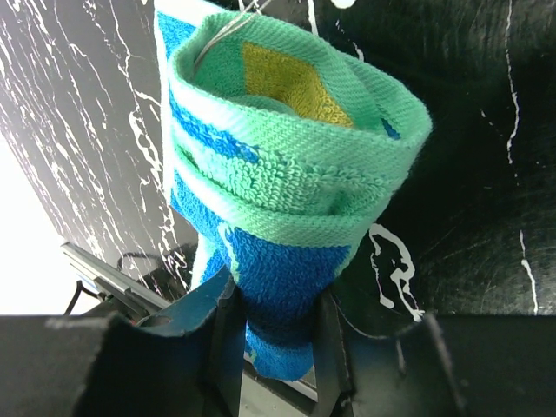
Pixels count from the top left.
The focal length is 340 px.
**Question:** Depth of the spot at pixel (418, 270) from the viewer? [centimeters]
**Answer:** The depth is 13.5 centimeters.

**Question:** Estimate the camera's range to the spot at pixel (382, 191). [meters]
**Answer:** Around 0.075 meters.

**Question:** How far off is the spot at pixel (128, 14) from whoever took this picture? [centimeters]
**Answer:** Its depth is about 18.7 centimeters.

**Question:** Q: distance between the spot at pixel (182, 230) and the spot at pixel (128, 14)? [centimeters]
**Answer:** Looks like 14.9 centimeters.

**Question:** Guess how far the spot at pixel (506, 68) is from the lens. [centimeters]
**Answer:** About 8.8 centimeters.

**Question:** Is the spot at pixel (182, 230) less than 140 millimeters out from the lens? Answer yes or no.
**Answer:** no

